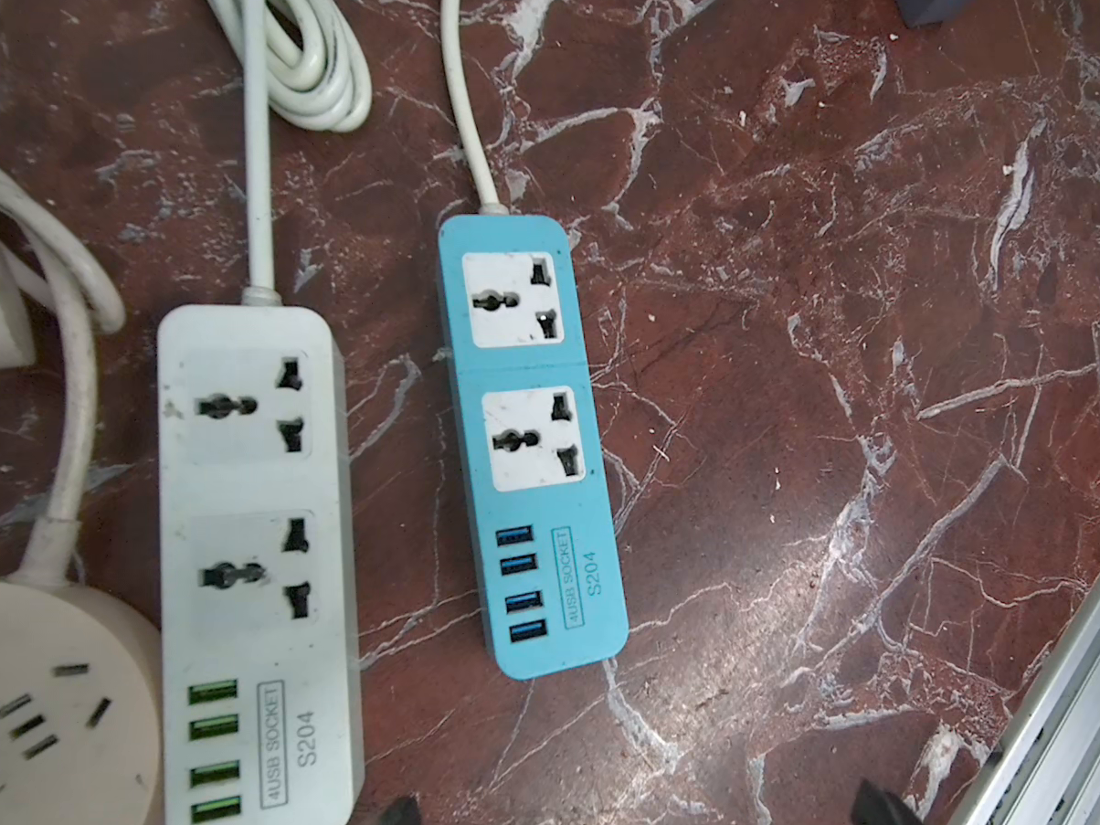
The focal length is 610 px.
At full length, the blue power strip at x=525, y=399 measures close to 158 millimeters.
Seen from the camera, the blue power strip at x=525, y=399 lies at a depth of 226 millimeters.
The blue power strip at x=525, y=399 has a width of 49 millimeters.
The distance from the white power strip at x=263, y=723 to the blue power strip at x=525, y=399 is 127 millimeters.
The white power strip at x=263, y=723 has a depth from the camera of 185 millimeters.
